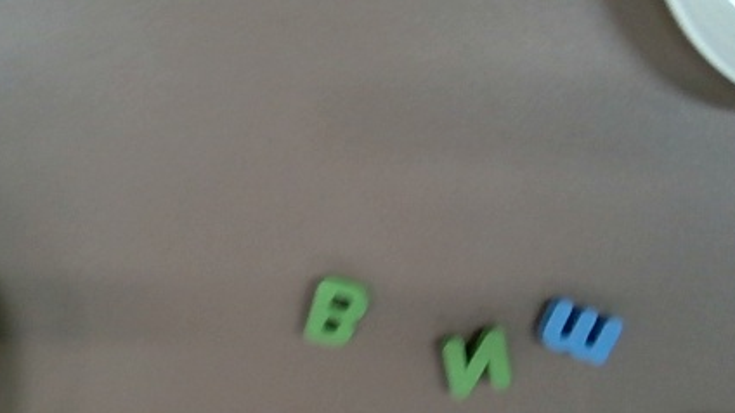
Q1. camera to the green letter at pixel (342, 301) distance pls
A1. about 32.6 cm

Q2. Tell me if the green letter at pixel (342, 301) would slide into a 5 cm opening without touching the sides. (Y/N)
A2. Y

